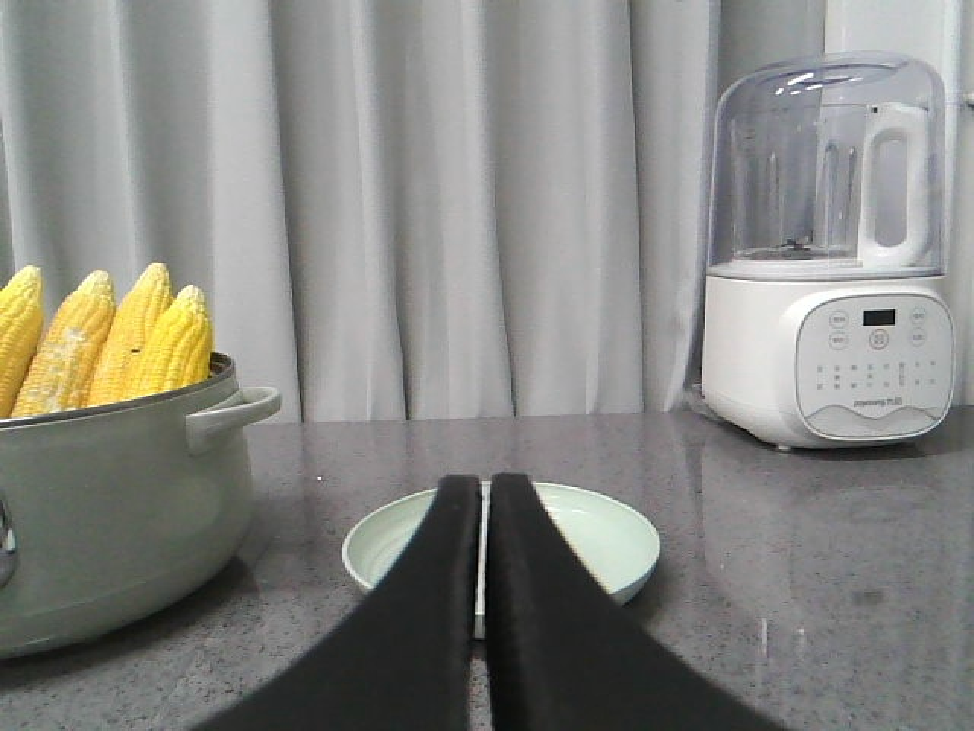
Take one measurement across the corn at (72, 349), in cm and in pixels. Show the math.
Real size ≈ 4.0 cm
Edges: (42, 336), (94, 358)
Size in the image = sqrt((94 - 42)^2 + (358 - 336)^2) = 56 px
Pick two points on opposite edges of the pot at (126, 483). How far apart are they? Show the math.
Real size ≈ 11.9 cm
Edges: (102, 406), (164, 605)
Size in the image = sqrt((164 - 102)^2 + (605 - 406)^2) = 208 px
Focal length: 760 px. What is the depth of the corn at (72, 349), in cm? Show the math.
Distance from the camera = focal length * real size / size in the image = 760 * 4.0 / 56 = 54.3 cm
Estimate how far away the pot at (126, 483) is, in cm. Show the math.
Distance from the camera = focal length * real size / size in the image = 760 * 11.9 / 208 = 43.5 cm
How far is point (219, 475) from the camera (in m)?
0.461
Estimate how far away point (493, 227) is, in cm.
86.2
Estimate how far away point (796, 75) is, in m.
0.717
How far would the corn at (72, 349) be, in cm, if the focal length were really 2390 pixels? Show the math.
Distance from the camera = focal length * real size / size in the image = 2390 * 4.0 / 56 = 170.7 cm
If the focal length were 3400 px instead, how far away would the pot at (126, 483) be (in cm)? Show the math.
Distance from the camera = focal length * real size / size in the image = 3400 * 11.9 / 208 = 194.5 cm
